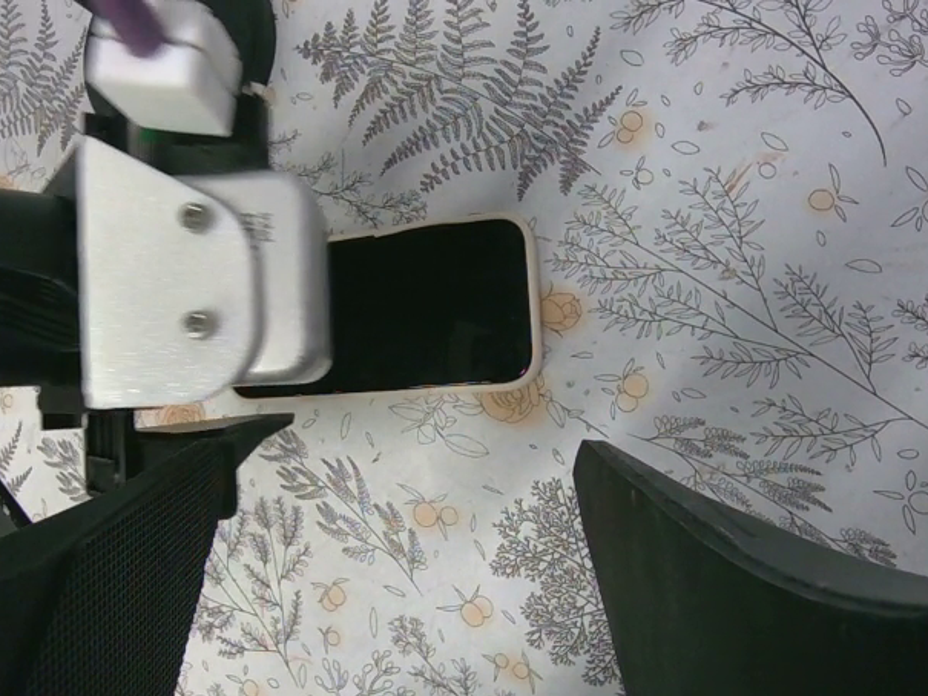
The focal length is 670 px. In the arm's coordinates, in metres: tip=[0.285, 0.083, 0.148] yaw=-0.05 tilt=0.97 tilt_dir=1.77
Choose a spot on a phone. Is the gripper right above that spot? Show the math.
Phone: pixel (436, 322)
Spot straight below the gripper: (518, 433)
Offset right in the picture ≈ -0.032 m
Offset up in the picture ≈ 0.047 m
Picture right, in the arm's axes = (cos(yaw), sin(yaw)) = (cos(-0.05), sin(-0.05)) = (0.999, -0.050)
Picture up, in the arm's axes = (-sin(yaw), cos(yaw)) = (0.050, 0.999)
Move = offset right · picture right + offset up · picture up = -0.032 · (0.999, -0.050) + 0.047 · (0.050, 0.999) = (-0.030, 0.049) m
Target = tip + move = (0.285, 0.083) + (-0.030, 0.049) = (0.255, 0.132) m
Distance to move = √((-0.030)² + 0.049²) = 0.057 m
Lined up (within 0.02 m)? 0.057 ≥ 0.02, so no
